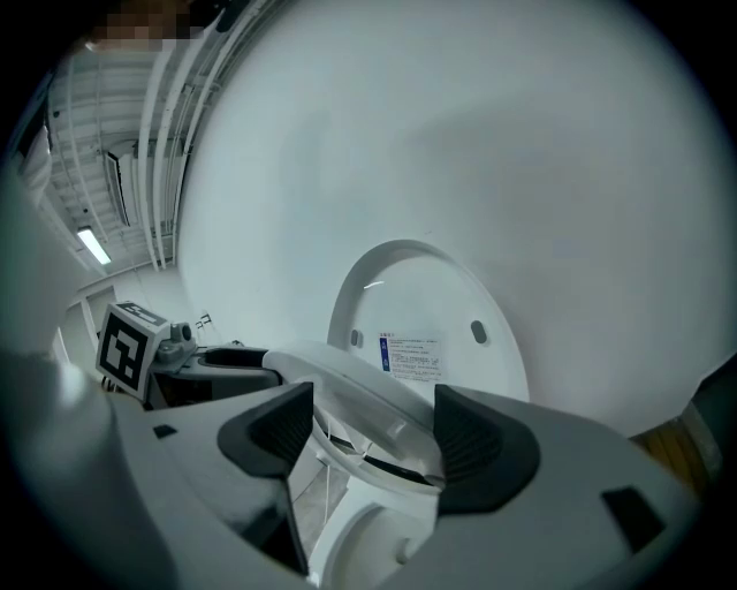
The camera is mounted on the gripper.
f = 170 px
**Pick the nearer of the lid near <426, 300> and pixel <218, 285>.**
the lid near <426, 300>

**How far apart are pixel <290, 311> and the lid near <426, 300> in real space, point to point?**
20.8 in

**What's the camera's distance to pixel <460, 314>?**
10.9 in

